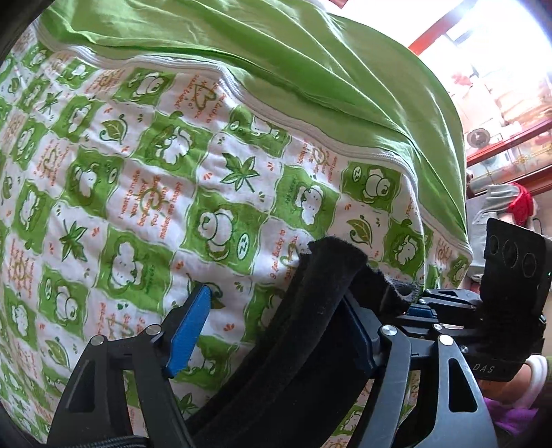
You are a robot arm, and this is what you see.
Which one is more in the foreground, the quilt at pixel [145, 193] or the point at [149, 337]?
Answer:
The point at [149, 337].
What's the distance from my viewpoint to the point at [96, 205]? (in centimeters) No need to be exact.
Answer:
9cm.
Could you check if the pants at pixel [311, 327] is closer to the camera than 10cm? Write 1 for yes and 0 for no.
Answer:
1
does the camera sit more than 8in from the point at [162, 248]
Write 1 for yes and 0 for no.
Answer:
0
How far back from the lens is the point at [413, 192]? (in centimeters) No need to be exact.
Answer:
14cm.
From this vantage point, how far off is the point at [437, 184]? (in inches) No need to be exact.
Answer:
7in.
